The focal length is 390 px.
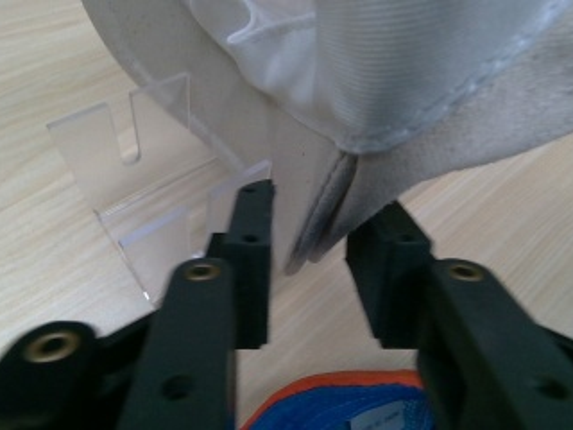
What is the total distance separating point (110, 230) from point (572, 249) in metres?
0.27

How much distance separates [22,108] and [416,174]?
0.862 feet

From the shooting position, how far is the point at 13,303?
18.1cm

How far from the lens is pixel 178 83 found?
175 millimetres

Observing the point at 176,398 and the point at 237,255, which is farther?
the point at 237,255

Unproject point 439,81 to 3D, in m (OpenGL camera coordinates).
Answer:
(0.026, 0.023, -0.066)

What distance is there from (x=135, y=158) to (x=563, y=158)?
0.28m

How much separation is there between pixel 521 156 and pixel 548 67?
0.756 feet

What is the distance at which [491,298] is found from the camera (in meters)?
0.07

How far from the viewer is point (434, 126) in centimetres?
7.3

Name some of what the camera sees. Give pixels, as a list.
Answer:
- clear plastic stand [147,199]

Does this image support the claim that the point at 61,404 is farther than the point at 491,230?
No

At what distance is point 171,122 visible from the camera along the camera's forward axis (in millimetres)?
193

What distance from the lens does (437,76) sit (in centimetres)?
6.5

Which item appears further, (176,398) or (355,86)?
(355,86)

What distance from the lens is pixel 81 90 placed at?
0.851 ft

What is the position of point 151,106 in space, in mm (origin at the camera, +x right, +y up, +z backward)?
(-62, 50, -179)

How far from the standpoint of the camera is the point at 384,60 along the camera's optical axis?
72 millimetres
